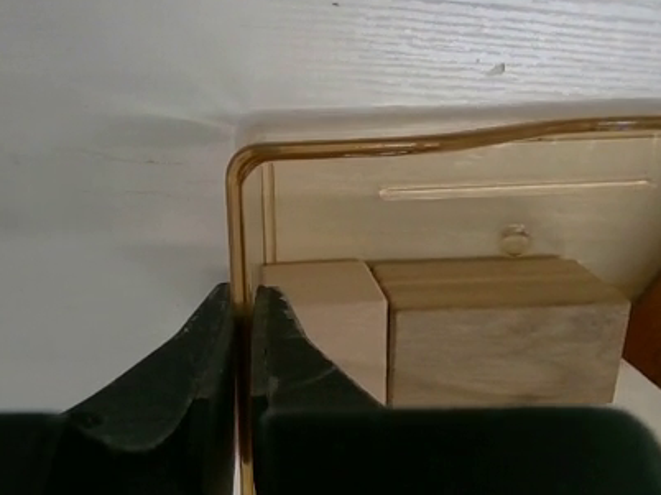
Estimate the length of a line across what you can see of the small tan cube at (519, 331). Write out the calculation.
Real size ≈ 5.8 cm
Opposite edges: (389, 334), (625, 330)
Size in the image = √((625 - 389)² + (334 - 330)²) = 236 px
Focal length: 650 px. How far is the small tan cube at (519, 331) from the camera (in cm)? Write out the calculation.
Distance from the camera = focal length × real size / size in the image = 650 × 5.8 / 236 = 16.0 cm
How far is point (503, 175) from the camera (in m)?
0.173
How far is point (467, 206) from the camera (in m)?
0.176
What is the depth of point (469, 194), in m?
0.175
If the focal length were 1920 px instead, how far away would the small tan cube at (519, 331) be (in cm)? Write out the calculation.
Distance from the camera = focal length × real size / size in the image = 1920 × 5.8 / 236 = 47.2 cm
